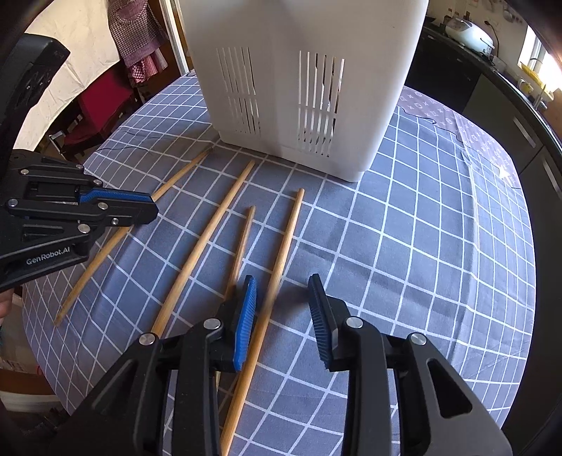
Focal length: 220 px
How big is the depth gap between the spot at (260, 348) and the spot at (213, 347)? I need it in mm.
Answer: Around 42 mm.
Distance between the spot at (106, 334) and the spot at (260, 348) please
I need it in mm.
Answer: Around 123 mm.
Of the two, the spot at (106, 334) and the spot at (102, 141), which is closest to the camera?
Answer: The spot at (106, 334).
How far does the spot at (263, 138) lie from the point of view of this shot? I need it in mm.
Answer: Around 156 mm.
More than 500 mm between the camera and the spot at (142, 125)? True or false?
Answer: False.
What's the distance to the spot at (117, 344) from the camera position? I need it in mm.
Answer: Around 111 mm.
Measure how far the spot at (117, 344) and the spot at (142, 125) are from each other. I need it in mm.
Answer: Around 254 mm.
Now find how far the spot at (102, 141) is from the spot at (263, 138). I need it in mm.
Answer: Around 1231 mm.
